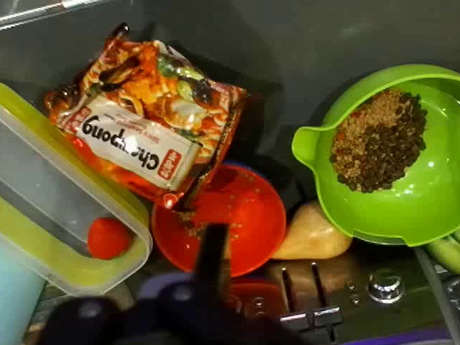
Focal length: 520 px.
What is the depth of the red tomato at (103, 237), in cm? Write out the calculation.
True size ≈ 4.6 cm
Endpoints: (88, 234), (130, 244)
Size in pixels = √((130 - 88)² + (244 - 234)²) = 43 px
Distance from the camera = focal length · true size / size in pixels = 520 · 4.6 / 43 = 55.6 cm
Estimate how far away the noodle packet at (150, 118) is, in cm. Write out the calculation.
True size ≈ 14.4 cm
Endpoints: (78, 77), (221, 160)
Size in pixels = √((221 - 78)² + (160 - 77)²) = 165 px
Distance from the camera = focal length · true size / size in pixels = 520 · 14.4 / 165 = 45.4 cm
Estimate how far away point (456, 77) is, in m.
0.468
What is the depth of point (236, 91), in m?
0.465
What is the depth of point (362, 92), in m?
0.455
